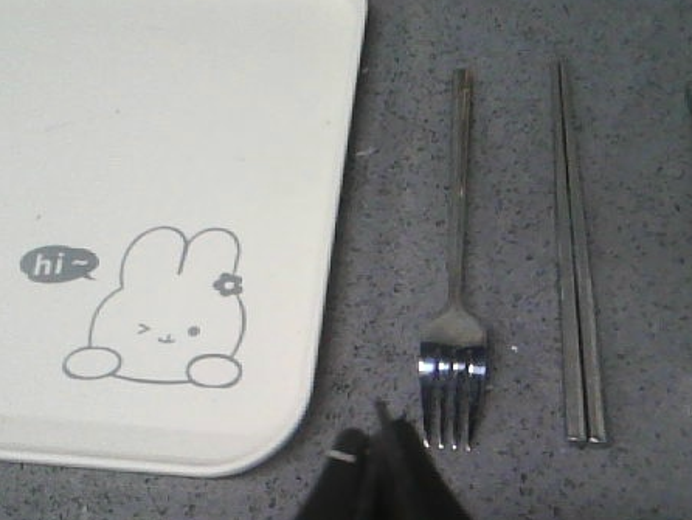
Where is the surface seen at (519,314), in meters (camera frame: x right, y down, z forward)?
(0.067, 0.021, 0.293)

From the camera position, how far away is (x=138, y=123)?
35.6 centimetres

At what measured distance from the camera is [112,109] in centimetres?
36.2

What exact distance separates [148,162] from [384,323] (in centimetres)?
13.2

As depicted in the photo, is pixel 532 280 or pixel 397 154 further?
pixel 397 154

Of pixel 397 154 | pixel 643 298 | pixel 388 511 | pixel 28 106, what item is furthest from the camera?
pixel 28 106

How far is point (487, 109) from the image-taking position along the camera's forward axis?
350mm

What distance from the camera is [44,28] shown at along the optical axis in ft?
1.294

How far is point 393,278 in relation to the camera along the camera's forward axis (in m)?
0.305

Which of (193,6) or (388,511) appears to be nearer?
(388,511)

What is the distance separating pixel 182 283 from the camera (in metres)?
0.308

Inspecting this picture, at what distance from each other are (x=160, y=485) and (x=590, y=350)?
16.2 cm

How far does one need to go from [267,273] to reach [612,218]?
0.143 meters

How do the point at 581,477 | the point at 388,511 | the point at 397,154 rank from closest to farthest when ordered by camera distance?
the point at 388,511 → the point at 581,477 → the point at 397,154

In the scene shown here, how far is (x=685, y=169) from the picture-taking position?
324 millimetres

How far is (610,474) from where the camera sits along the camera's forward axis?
257mm

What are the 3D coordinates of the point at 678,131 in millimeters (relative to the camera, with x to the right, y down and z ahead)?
(146, -57, 336)

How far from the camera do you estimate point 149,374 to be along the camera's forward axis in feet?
0.944

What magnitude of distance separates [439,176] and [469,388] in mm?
102

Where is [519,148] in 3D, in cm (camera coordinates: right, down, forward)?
(7.6, -4.9, 33.7)

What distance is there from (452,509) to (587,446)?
7.58 inches

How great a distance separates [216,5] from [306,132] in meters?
0.100

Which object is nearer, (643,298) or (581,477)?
(581,477)
